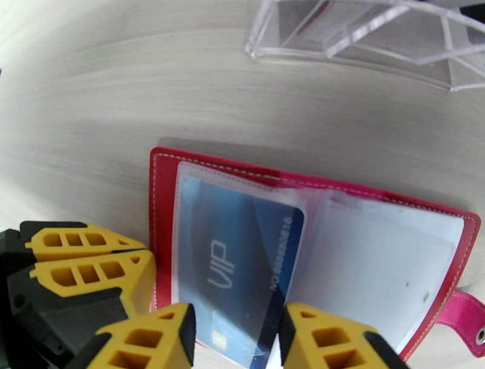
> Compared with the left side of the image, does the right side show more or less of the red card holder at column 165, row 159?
Less.
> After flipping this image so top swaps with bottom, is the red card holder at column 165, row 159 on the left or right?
Left.
